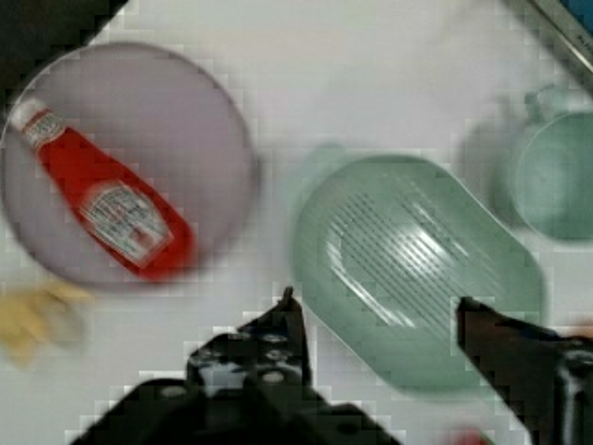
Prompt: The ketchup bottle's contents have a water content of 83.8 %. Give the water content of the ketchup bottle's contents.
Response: 83.8 %

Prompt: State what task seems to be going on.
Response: picking up the green slotted dish

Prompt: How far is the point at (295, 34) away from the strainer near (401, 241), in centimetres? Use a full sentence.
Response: The 3D distance between the point at (295, 34) and the strainer near (401, 241) comes to 23.4 cm.

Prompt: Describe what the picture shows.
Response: A gripper reaches over a white surface holding a pale green slotted dish, a green cup, and a purple plate with a red ketchup bottle on it.

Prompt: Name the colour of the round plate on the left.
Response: pale purple

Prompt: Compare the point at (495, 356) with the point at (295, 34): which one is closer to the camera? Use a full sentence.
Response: Comparing the point at (495, 356) with the point at (295, 34), the nearer to the camera is the point at (495, 356).

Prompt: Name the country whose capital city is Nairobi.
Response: Kenya

